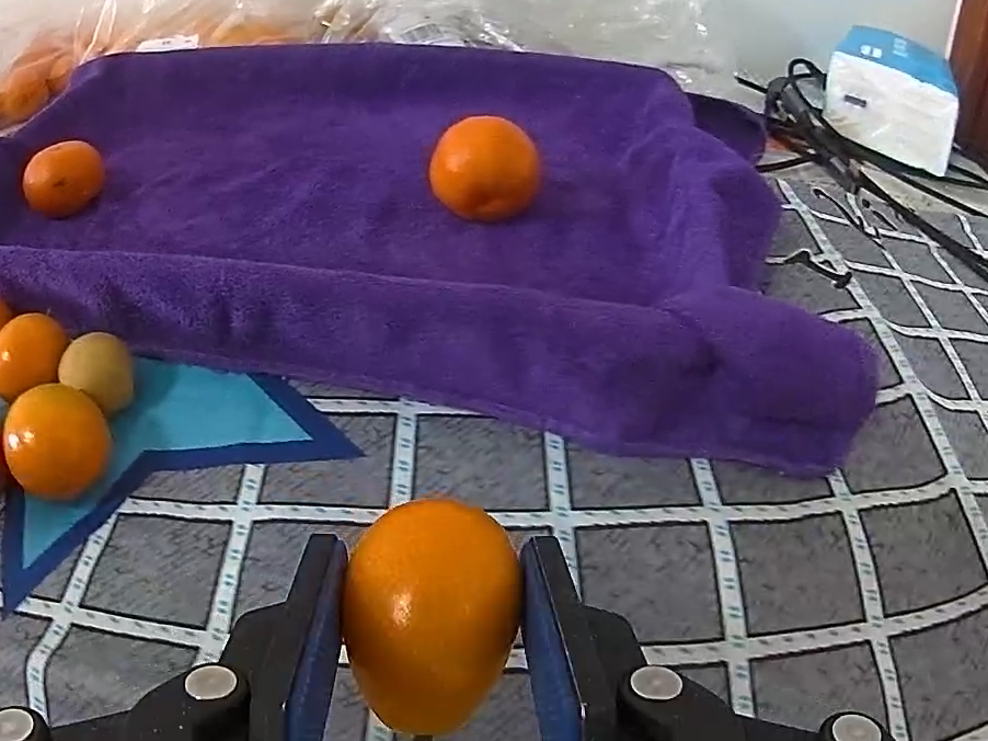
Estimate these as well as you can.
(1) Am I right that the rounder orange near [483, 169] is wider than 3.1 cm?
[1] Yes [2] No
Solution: [1]
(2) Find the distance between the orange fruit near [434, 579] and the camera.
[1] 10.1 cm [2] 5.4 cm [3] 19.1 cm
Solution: [1]
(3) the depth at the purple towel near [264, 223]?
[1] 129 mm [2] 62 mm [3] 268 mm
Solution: [3]
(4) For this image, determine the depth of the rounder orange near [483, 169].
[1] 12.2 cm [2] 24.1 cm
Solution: [2]
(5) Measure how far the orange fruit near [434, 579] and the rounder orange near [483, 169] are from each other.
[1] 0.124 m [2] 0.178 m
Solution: [2]
